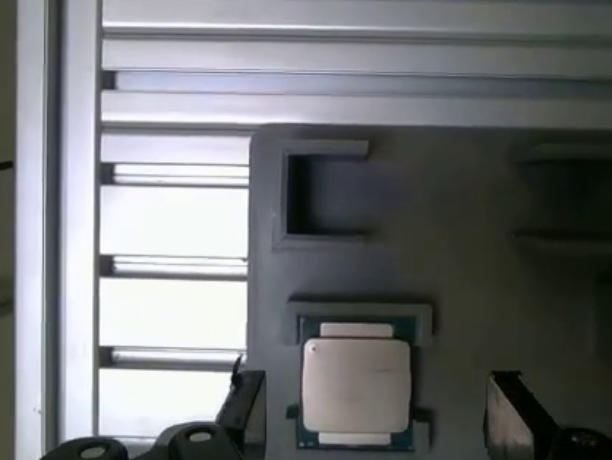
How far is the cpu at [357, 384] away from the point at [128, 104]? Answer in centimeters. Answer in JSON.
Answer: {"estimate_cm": 15.0}
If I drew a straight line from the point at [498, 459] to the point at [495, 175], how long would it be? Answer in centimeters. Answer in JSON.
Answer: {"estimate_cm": 12.8}
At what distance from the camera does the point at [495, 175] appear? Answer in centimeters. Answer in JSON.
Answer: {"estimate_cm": 23.4}
